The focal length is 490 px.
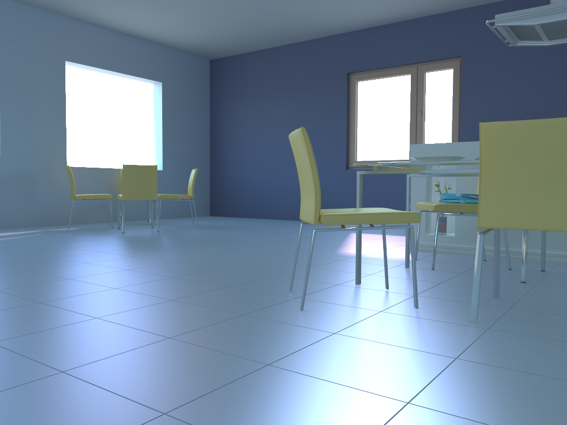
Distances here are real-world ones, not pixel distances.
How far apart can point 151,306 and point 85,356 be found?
58 cm

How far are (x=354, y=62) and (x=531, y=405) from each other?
5.80 m

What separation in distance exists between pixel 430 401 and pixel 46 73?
233 inches

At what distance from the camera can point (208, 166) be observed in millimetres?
7905

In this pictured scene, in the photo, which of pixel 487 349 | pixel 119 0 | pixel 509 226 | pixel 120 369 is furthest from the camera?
pixel 119 0

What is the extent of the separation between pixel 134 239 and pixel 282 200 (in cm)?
308

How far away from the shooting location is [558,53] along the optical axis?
5.01 m

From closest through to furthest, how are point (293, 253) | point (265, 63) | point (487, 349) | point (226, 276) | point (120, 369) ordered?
point (120, 369) < point (487, 349) < point (226, 276) < point (293, 253) < point (265, 63)

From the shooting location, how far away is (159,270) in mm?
2776

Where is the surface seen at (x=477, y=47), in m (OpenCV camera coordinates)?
(2.15, -1.84, 5.47)

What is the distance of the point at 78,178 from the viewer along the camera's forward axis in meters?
6.09

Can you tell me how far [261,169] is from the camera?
24.0 ft

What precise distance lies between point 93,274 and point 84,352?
133cm

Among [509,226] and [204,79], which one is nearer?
[509,226]

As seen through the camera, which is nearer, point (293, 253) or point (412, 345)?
point (412, 345)

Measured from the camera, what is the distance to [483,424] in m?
0.98

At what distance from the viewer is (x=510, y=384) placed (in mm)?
1186

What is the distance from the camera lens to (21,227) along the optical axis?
5545 mm

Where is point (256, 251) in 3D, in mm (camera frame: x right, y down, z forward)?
(-198, 287, 3616)

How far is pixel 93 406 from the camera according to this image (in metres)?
1.05

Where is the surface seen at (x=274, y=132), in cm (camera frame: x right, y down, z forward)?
(-13, -117, 715)

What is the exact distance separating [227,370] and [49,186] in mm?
5271

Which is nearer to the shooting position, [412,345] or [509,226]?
[412,345]
